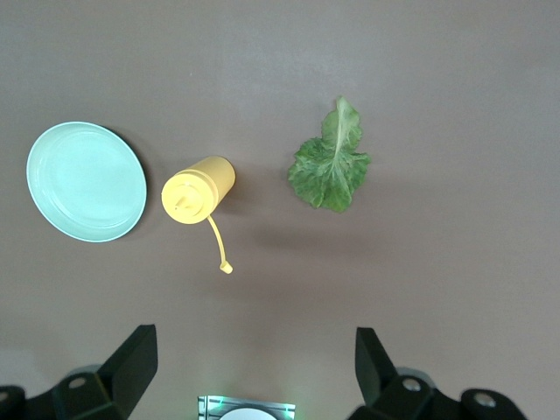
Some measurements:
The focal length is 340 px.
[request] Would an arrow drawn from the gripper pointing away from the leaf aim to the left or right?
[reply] Left
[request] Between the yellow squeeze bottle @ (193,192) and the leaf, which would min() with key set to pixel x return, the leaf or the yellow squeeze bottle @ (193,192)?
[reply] The yellow squeeze bottle
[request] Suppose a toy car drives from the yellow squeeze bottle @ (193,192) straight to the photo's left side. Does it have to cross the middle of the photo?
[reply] No
